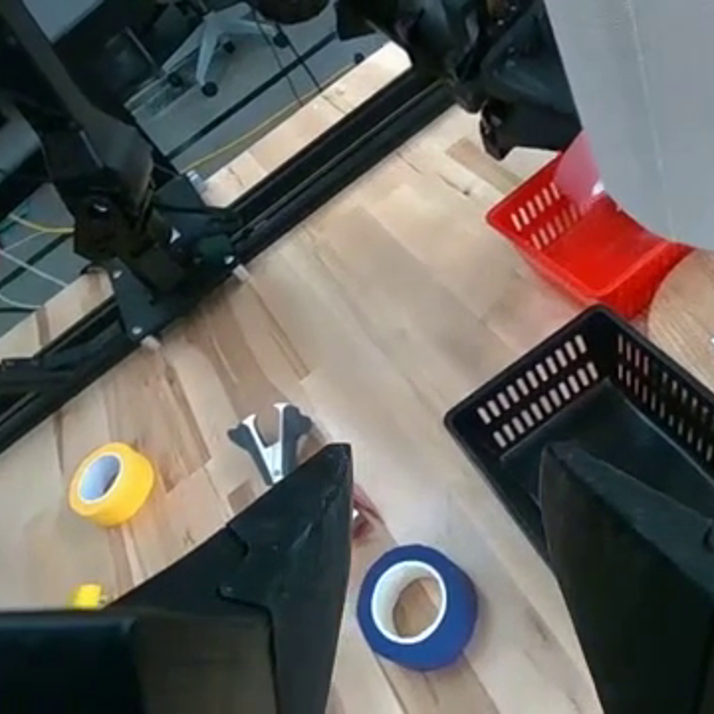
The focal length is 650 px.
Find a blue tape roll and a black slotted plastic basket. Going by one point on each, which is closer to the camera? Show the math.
Blue tape roll: pixel (429, 651), depth: about 32.3 cm
Black slotted plastic basket: pixel (595, 393), depth: about 38.0 cm
Comparison: 32.3 < 38.0
Closer: blue tape roll
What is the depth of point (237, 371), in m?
0.534
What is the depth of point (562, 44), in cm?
20.4
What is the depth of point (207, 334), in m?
0.577
